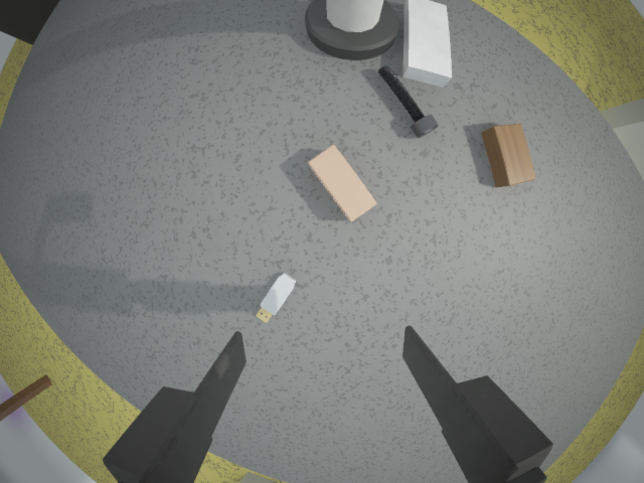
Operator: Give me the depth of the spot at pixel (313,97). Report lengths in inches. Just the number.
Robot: 8.1
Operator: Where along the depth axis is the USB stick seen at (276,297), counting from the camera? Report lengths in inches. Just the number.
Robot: 8.7
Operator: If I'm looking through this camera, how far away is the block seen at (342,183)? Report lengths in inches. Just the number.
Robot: 7.4
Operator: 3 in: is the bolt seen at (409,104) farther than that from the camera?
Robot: yes
